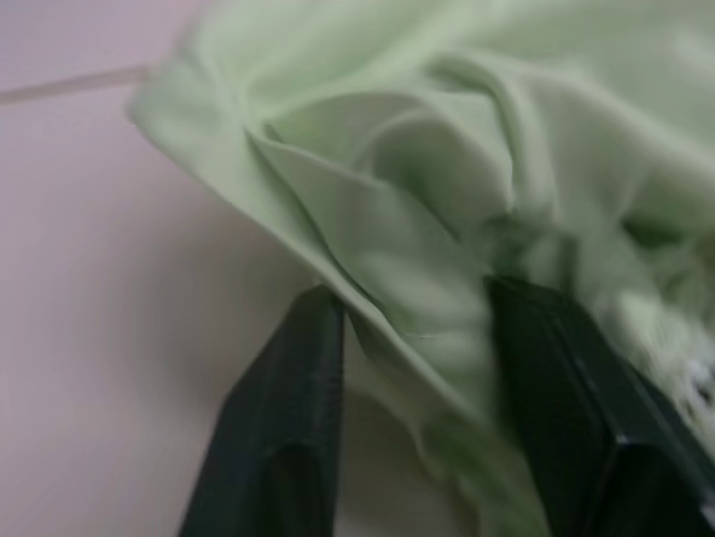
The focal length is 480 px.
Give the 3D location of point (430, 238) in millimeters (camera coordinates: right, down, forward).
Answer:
(13, -5, 87)

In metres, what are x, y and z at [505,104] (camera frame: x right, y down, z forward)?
(0.028, -0.031, 0.087)

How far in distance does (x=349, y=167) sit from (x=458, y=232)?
24mm

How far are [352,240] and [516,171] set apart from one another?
3.2 centimetres

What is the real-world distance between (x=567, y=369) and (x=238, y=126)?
77mm

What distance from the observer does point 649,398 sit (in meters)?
0.062

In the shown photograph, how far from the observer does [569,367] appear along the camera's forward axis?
0.215ft

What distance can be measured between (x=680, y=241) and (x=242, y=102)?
0.092 meters

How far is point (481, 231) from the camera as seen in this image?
0.288ft

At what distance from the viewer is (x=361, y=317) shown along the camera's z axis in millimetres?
85

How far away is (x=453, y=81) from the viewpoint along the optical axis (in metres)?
0.096

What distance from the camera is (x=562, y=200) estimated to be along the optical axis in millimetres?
88

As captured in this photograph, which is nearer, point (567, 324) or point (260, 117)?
point (567, 324)

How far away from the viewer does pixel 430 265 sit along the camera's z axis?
87mm

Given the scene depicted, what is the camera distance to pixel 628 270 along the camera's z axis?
8.9 cm

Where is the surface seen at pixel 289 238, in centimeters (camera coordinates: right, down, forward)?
(-1.3, -0.6, 9.0)

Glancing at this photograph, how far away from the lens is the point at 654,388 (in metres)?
0.065

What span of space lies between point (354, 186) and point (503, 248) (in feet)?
0.099
